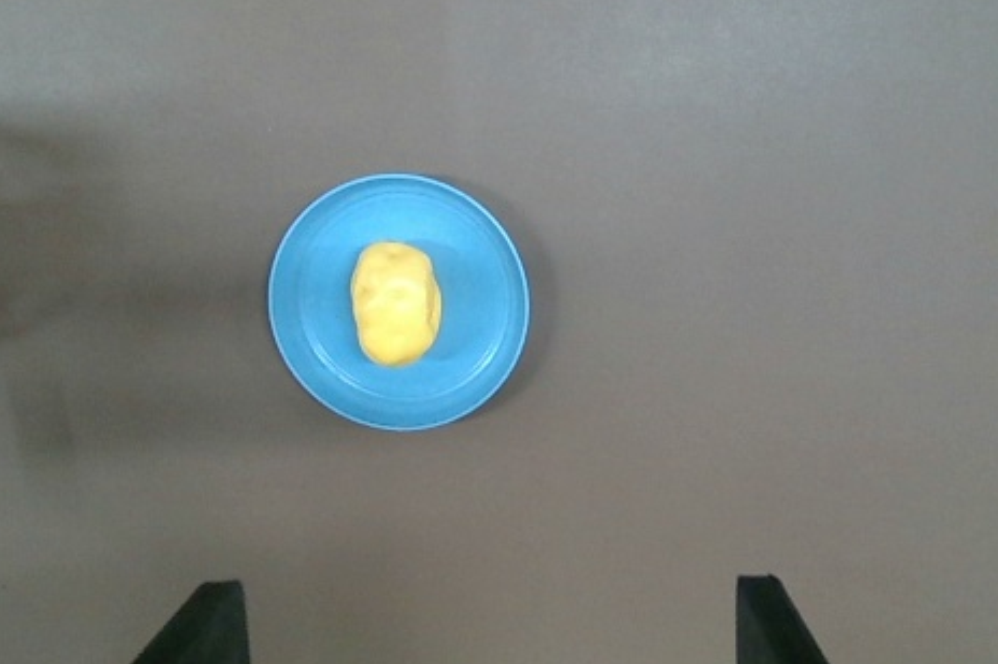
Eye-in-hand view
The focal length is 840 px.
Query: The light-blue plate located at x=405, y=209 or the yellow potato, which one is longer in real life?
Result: The light-blue plate
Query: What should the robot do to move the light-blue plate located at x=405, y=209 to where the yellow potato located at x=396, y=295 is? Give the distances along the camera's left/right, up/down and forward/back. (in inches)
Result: 0.0 in left; 2.5 in down; 1.4 in back
